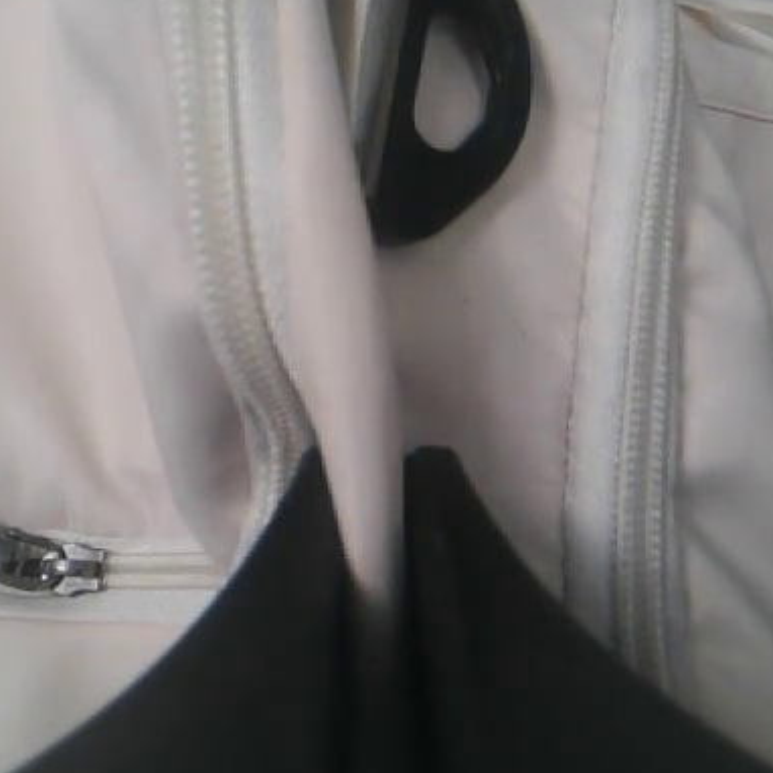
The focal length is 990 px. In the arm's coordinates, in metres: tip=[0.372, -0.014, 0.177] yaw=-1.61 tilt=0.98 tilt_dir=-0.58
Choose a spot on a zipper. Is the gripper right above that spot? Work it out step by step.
Zipper: at (5, 557)
Going straight down, the gripper lands at: (50, 595)
Offset right in the picture ~ -0.008 m
Offset up in the picture ~ 0.007 m
Picture right, in the arm's axes = (cos(yaw), sin(yaw)) = (cos(-1.61), sin(-1.61)) = (-0.039, -0.999)
Picture up, in the arm's axes = (-sin(yaw), cos(yaw)) = (0.999, -0.039)
Move = offset right * picture right + offset up * picture up = -0.008 * (-0.039, -0.999) + 0.007 * (0.999, -0.039) = (0.007, 0.008) m
Target = tip + move = (0.372, -0.014) + (0.007, 0.008) = (0.379, -0.006) m
Length of the move = sqrt(0.007**2 + 0.008**2) = 0.011 m
Lined up (within 0.02 m)? 0.011 < 0.02, so yes
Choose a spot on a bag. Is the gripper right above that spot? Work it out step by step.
Bag: at (49, 270)
Going straight down, the gripper lands at: (50, 595)
Offset right in the picture ~ -0.007 m
Offset up in the picture ~ 0.070 m
Picture right, in the arm's axes = (cos(yaw), sin(yaw)) = (cos(-1.61), sin(-1.61)) = (-0.039, -0.999)
Picture up, in the arm's axes = (-sin(yaw), cos(yaw)) = (0.999, -0.039)
Move = offset right * picture right + offset up * picture up = -0.007 * (-0.039, -0.999) + 0.070 * (0.999, -0.039) = (0.070, 0.004) m
Target = tip + move = (0.372, -0.014) + (0.070, 0.004) = (0.442, -0.010) m
Length of the move = sqrt(0.070**2 + 0.004**2) = 0.070 m
Lined up (within 0.02 m)? 0.070 >= 0.02, so no
